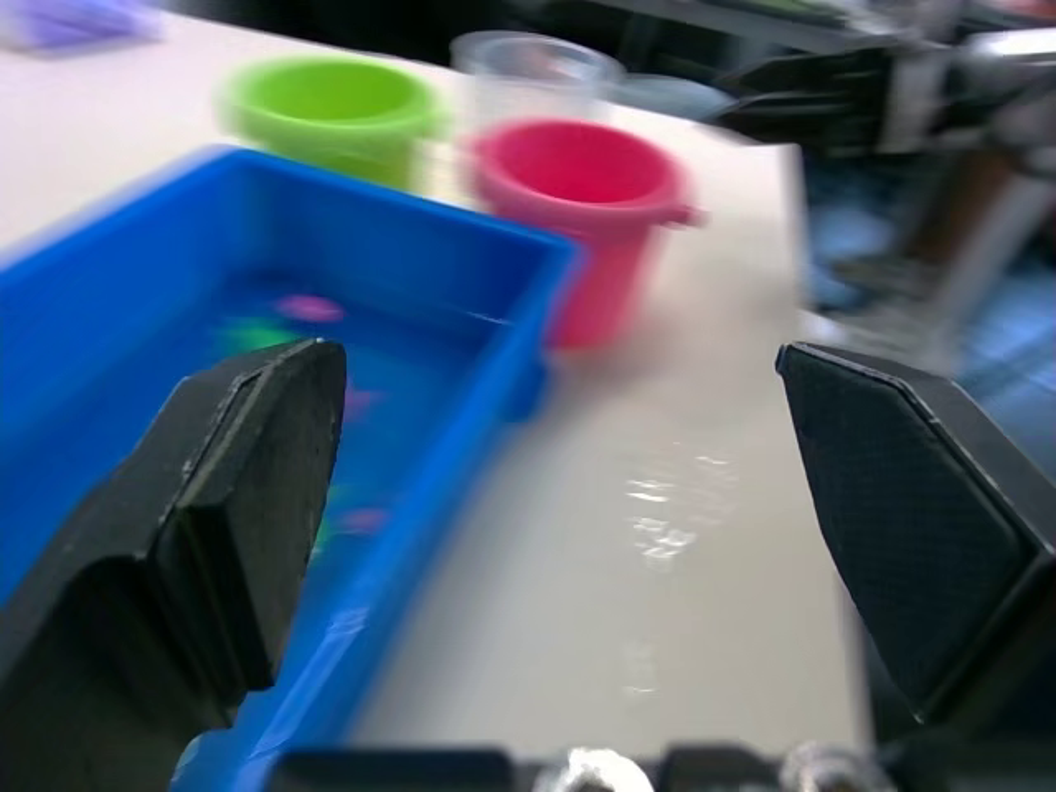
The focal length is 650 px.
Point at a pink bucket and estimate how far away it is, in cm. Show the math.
Position in the image: (581, 180)
Opposite edges: (549, 119), (638, 301)
Apparent span = √((638 − 549)² + (301 − 119)²) = 203 px
Actual span ≈ 11.8 cm
Depth = focal length × actual span / apparent span = 650 × 11.8 / 203 = 37.8 cm
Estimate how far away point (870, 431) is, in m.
0.076
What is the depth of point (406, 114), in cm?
36.3
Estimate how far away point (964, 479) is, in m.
0.061
